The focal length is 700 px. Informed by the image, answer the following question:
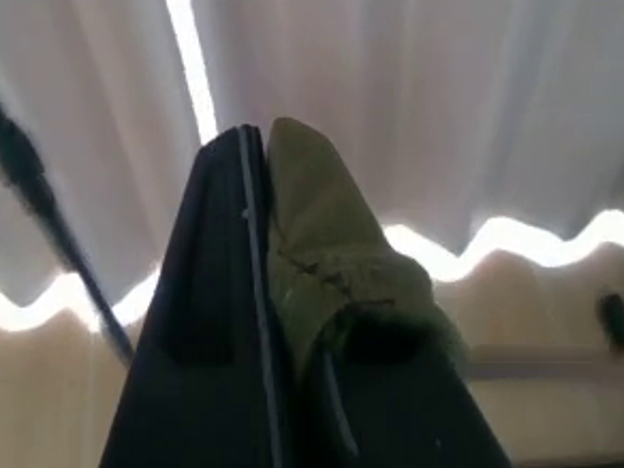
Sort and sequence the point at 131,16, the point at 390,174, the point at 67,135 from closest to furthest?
1. the point at 131,16
2. the point at 67,135
3. the point at 390,174

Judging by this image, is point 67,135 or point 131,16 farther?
point 67,135

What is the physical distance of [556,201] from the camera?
1166mm

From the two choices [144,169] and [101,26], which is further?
[144,169]

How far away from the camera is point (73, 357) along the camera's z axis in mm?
1225

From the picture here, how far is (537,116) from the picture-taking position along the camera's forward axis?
0.989m

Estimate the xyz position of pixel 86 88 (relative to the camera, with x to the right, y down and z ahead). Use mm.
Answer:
(-283, -183, 836)

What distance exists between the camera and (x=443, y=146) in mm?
1003

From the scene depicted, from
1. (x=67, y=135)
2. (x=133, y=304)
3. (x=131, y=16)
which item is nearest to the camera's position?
(x=131, y=16)

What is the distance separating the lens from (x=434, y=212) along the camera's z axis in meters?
1.144

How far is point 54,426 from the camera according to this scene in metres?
1.164

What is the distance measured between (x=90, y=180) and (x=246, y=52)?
32.7 cm

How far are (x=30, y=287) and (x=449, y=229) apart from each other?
2.419 ft

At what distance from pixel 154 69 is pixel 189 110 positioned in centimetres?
7.8

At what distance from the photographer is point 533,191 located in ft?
3.739

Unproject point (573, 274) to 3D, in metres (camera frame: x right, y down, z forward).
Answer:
(0.440, 0.065, 1.286)

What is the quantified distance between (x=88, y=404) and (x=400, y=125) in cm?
70.2

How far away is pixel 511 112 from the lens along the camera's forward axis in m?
0.958

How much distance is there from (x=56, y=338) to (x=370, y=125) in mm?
709

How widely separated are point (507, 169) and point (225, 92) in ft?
1.524

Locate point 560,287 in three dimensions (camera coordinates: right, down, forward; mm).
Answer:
(415, 86, 1274)

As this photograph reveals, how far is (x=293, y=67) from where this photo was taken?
84.7 centimetres

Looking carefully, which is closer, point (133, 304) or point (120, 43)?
point (120, 43)
